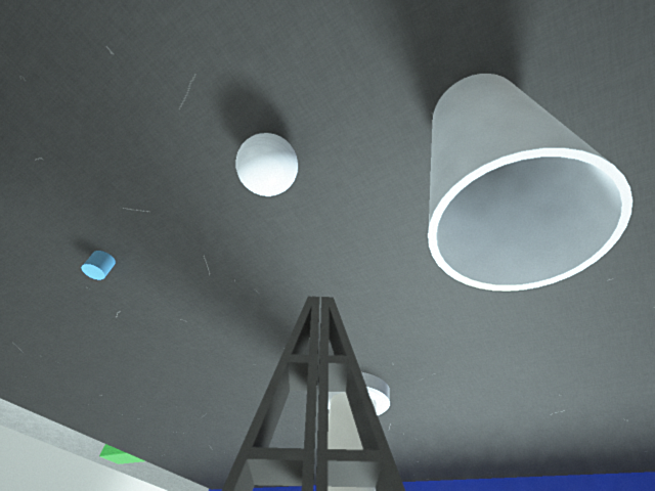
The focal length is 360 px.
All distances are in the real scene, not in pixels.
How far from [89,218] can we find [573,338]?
18.24 inches

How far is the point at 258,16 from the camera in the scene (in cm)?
19.8

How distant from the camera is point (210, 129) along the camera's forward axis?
24.8 centimetres

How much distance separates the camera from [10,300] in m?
0.431

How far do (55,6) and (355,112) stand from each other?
18.1 cm

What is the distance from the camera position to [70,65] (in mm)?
229

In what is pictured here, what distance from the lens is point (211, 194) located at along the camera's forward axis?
0.940ft

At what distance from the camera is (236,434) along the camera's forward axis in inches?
25.65

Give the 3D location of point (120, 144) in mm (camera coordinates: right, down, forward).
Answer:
(-151, -73, 265)

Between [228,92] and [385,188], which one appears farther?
[385,188]

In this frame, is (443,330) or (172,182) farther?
(443,330)

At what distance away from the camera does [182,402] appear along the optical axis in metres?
0.582

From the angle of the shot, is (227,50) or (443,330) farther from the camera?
(443,330)

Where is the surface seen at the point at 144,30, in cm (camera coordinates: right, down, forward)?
(-10.5, -12.4, 21.0)

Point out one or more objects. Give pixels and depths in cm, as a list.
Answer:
- cap (98, 265): 33.9 cm
- cup (519, 199): 19.3 cm
- ball (266, 164): 21.9 cm

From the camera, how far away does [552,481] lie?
23.69 inches

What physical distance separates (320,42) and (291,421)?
21.68 inches

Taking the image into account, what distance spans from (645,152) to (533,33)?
10.9 centimetres
